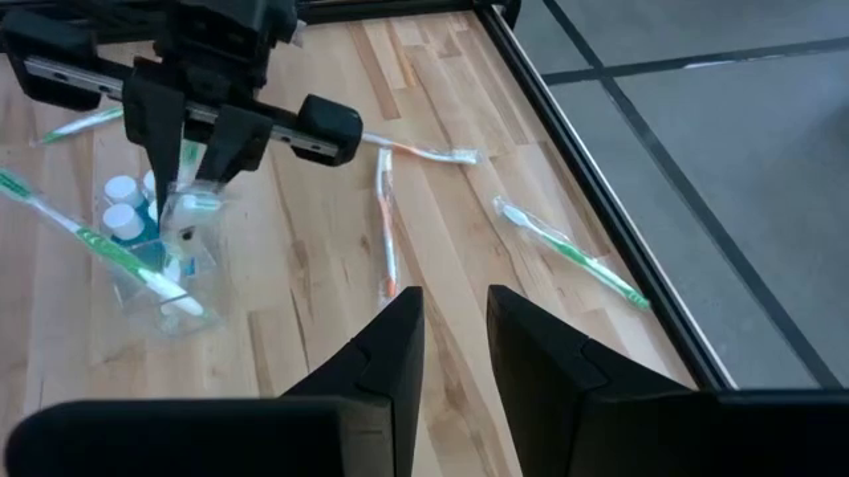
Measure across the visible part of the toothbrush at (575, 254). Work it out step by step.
Real span ≈ 20.0 cm
Opposite edges: (494, 199), (649, 304)
Apparent span = √((649 - 494)² + (304 - 199)²) = 187 px
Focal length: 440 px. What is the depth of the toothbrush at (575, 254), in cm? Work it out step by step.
Depth = focal length × real span / apparent span = 440 × 20.0 / 187 = 47.1 cm
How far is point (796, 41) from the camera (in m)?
2.325
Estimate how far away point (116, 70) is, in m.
0.242
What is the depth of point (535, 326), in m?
0.084
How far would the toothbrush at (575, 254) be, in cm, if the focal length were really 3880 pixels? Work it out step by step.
Depth = focal length × real span / apparent span = 3880 × 20.0 / 187 = 415.0 cm
